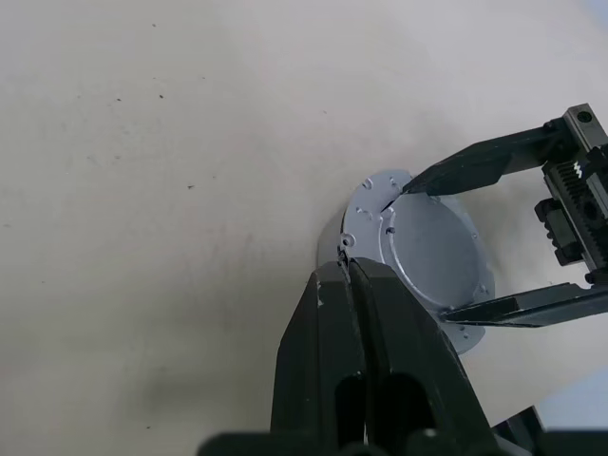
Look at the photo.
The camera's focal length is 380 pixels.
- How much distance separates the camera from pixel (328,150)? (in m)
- About 0.223 meters from the camera.
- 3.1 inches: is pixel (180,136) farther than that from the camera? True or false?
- True.
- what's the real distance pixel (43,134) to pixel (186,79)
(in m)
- 0.075 meters
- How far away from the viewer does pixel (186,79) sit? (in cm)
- Pixel (186,79) sits about 19.9 centimeters away.
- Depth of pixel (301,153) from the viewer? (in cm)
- Roughly 21.3 centimeters.
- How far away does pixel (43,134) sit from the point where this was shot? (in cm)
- The depth is 15.7 centimeters.
